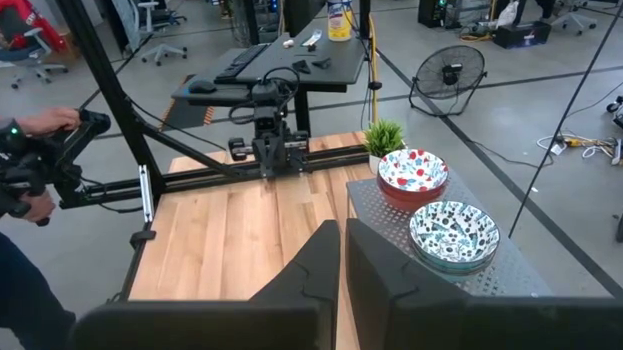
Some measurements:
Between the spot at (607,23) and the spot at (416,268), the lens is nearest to the spot at (416,268).
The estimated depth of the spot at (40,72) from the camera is 410 centimetres.
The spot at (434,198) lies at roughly 56 centimetres from the camera.
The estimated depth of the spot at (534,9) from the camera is 467 centimetres.
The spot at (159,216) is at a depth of 87 centimetres.
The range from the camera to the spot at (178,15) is 524 centimetres.
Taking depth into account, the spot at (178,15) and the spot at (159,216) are 543 centimetres apart.
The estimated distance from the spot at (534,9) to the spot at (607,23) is 89 centimetres.
